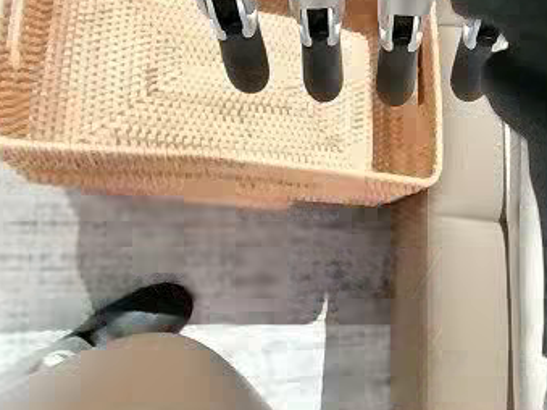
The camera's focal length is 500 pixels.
- Which of the point at (33,154) or the point at (349,259) is the shorter distance from the camera?
[A] the point at (33,154) [B] the point at (349,259)
- A
- From where this photo was taken, how far away is the point at (300,328)?
[A] 0.379 metres [B] 0.611 metres
- B
- Looking at this photo, what's the depth of the point at (397,299)?
[A] 0.596 metres [B] 0.399 metres
- A
- Is the separation between the point at (438,307) and the camera under 1 metre?
[A] No [B] Yes
- B
- Determine the distance from the point at (254,296) to the point at (83,294).
[A] 0.284 metres [B] 0.184 metres
- B
- Now find how far the point at (438,307) is from the point at (300,328).
[A] 0.098 metres [B] 0.166 metres
- B
- Check: the point at (254,296) nearer than 0.8 metres to camera?
[A] Yes [B] No
- A
